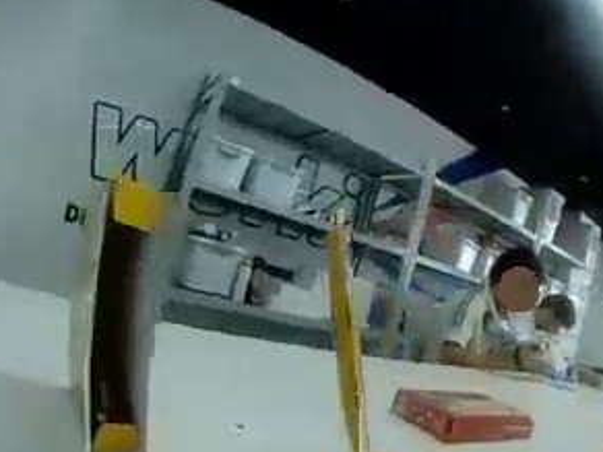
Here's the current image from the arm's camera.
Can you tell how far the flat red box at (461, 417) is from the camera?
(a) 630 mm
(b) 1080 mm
a
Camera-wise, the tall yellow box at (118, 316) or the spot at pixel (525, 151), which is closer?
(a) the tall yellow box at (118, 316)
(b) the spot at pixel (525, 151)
a
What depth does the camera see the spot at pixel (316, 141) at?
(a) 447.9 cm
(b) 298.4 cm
b
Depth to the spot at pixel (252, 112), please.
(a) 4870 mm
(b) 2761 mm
b
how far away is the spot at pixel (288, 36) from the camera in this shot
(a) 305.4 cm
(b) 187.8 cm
a
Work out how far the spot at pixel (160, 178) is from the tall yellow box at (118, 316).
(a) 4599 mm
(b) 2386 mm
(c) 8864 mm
b
